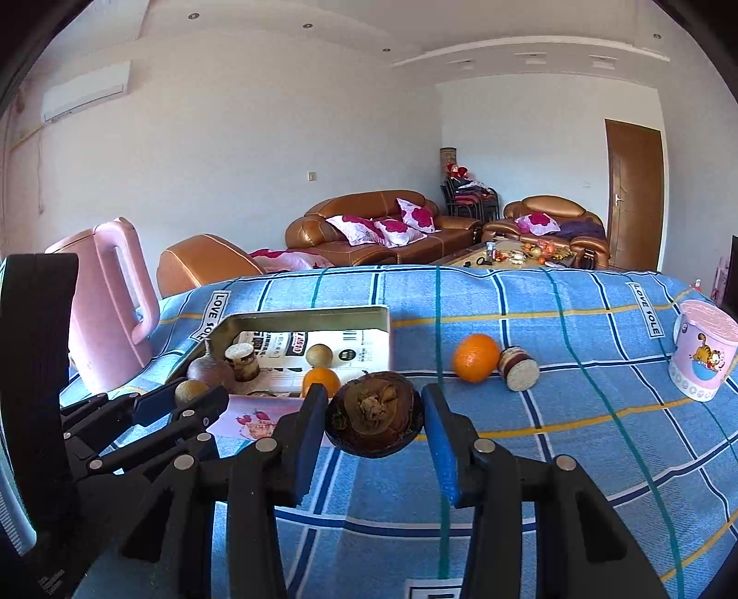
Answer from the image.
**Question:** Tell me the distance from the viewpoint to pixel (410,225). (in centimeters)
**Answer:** Around 281.9 cm

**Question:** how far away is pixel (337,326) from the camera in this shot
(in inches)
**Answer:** Around 12.8 in

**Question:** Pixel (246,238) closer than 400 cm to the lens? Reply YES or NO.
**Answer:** YES

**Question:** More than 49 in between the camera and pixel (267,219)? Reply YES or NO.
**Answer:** YES

